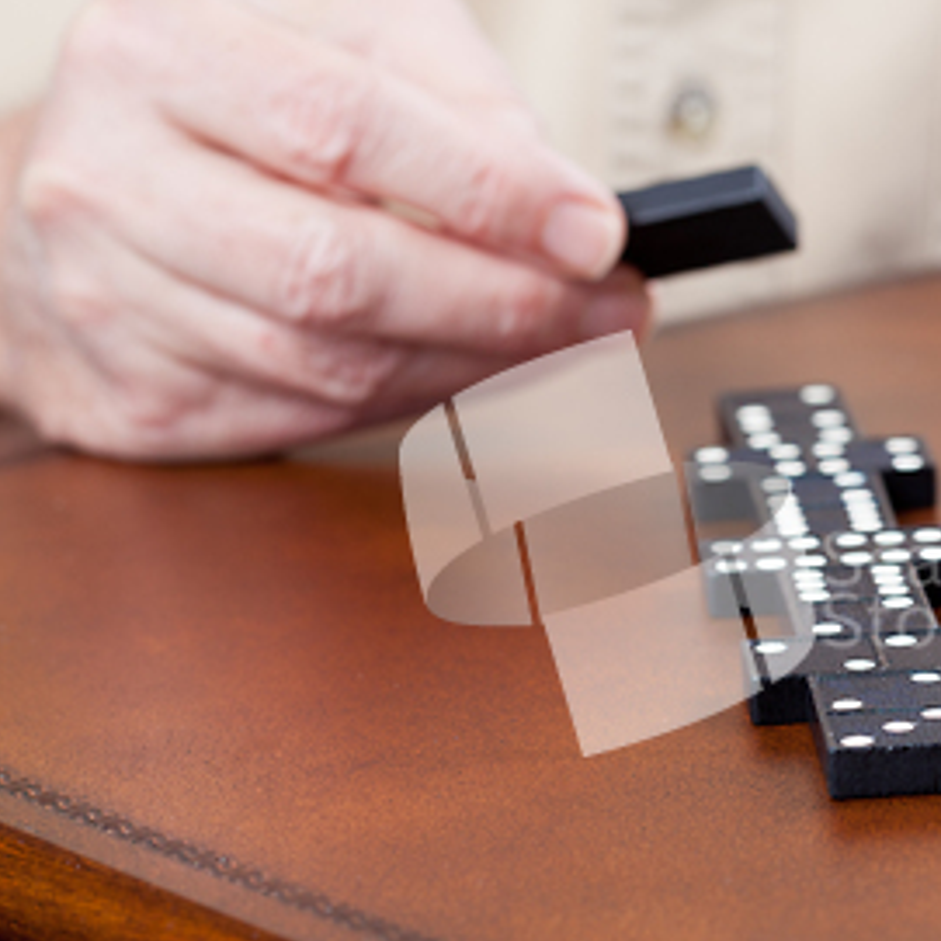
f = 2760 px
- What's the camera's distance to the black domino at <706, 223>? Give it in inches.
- 20.9 inches
